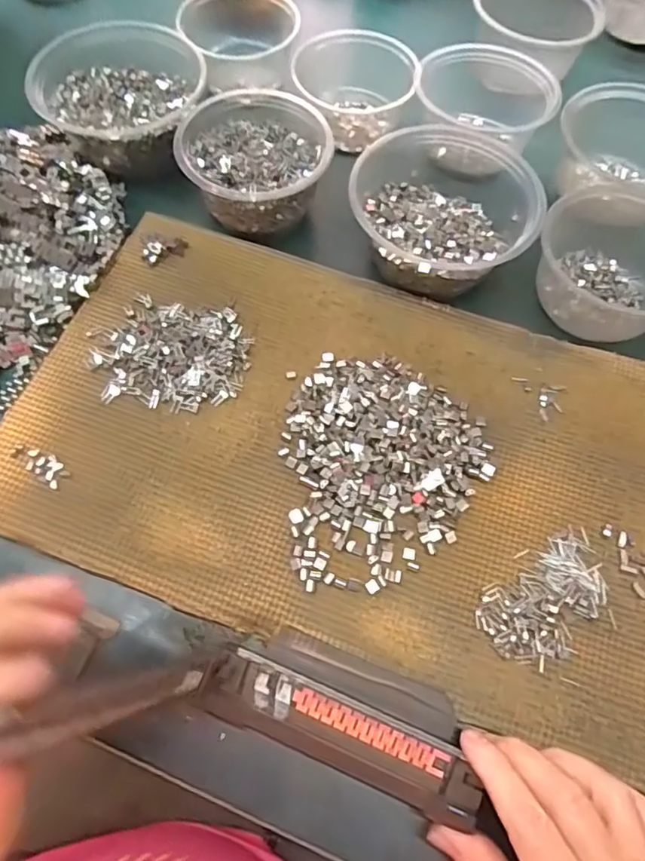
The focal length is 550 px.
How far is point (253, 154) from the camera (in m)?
0.407
